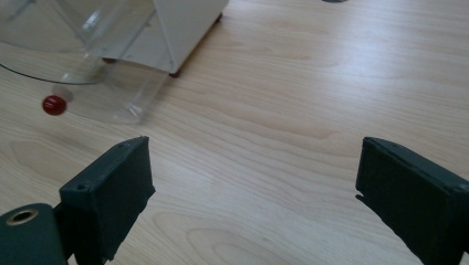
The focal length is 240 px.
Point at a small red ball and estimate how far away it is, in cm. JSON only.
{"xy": [54, 104], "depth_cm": 19.6}
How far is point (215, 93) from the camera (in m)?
0.253
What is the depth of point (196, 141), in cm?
21.8
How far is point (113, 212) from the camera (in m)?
0.069
